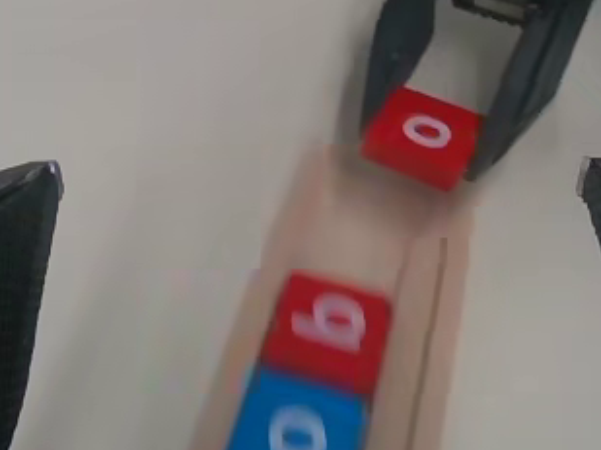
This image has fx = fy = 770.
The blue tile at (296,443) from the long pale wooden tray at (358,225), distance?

about 8 cm

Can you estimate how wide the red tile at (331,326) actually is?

about 3 cm

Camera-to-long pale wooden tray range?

about 25 cm

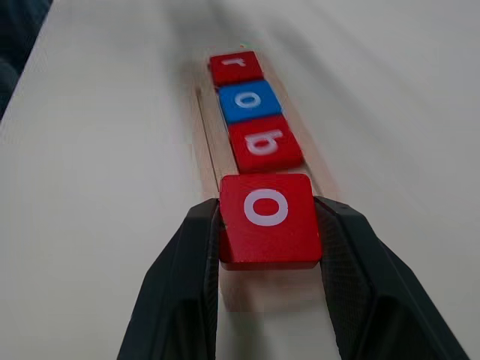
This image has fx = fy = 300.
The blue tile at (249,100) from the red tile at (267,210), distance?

about 9 cm

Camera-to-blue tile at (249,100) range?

about 17 cm

